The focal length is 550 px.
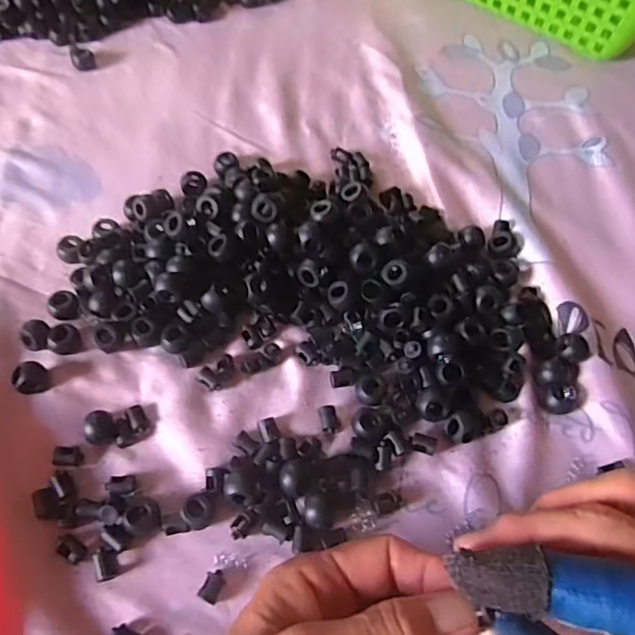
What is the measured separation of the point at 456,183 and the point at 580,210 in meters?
0.09

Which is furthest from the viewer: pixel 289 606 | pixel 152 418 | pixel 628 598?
pixel 152 418

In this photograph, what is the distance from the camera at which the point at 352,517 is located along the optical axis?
0.28 meters

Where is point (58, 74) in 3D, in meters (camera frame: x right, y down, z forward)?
(-0.205, -0.190, 0.414)

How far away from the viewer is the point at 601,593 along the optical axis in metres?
0.17

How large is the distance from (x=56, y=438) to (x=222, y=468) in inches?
3.51

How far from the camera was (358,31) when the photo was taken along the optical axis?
469 mm

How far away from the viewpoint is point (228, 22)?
1.510 ft

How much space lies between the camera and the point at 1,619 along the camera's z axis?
0.23m

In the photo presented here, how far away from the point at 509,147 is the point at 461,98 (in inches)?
2.36

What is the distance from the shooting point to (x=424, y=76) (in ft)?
1.49

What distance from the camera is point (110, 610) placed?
244mm

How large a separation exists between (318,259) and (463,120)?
0.634 ft

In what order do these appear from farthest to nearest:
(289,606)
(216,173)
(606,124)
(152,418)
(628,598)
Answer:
(606,124) → (216,173) → (152,418) → (289,606) → (628,598)

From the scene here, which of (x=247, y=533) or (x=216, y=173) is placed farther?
(x=216, y=173)

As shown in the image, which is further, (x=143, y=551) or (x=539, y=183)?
(x=539, y=183)

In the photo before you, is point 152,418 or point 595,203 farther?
point 595,203

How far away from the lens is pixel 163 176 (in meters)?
0.37

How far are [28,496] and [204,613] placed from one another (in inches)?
4.07

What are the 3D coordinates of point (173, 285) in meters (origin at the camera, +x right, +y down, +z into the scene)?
(-0.083, -0.018, 0.302)

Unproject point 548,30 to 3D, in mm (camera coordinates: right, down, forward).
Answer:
(189, -239, 476)

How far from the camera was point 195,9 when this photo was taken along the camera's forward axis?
452 mm

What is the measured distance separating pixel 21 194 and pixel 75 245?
65 millimetres
